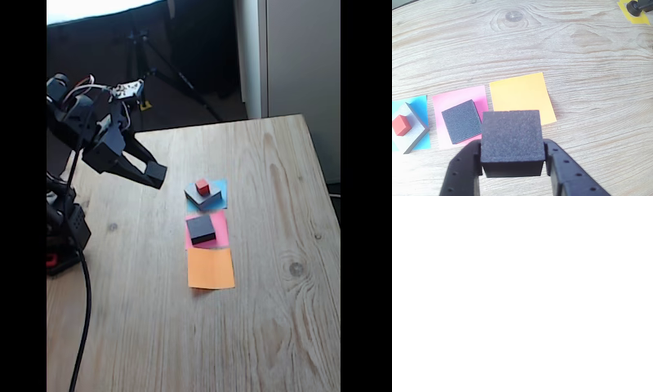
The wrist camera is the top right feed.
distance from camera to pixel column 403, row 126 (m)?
0.200 m
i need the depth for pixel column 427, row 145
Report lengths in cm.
21.8 cm
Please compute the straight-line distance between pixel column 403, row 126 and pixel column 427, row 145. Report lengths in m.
0.060 m
